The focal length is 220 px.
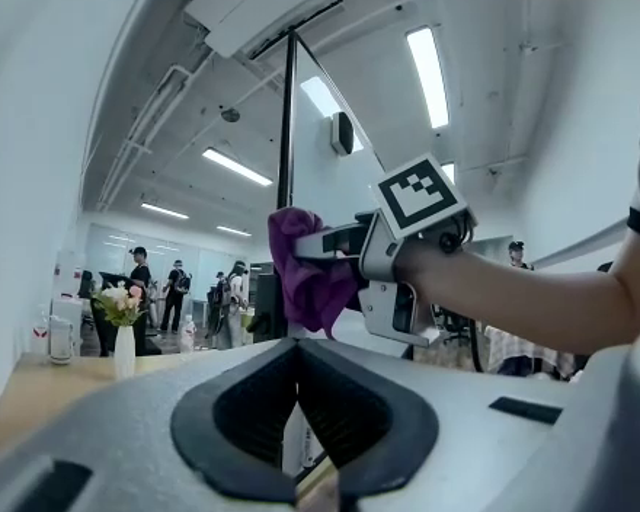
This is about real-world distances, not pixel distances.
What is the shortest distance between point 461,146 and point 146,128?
4.558 meters

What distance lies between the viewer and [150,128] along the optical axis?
1.785 meters

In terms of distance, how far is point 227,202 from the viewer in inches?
211.05

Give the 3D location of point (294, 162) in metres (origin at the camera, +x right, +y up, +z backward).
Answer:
(-0.038, 0.147, -0.324)

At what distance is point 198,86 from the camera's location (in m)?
1.958

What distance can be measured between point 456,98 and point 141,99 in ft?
12.821

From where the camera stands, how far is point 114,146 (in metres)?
2.339

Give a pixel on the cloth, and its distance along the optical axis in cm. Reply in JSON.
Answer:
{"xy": [303, 271], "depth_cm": 24.8}

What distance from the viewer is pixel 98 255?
3.396 m

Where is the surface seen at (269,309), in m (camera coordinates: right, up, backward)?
(-0.056, -0.061, -0.245)

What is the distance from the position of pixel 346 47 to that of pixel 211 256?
4.959 meters

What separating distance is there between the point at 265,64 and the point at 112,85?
5.809 ft

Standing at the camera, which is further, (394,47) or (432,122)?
(432,122)

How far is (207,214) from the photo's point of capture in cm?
510.8

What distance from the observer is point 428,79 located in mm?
1483

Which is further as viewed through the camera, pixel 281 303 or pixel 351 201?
pixel 351 201

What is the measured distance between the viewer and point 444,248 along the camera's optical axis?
0.187 m

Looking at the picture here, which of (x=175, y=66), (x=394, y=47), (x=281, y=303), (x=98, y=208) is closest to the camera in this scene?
(x=281, y=303)
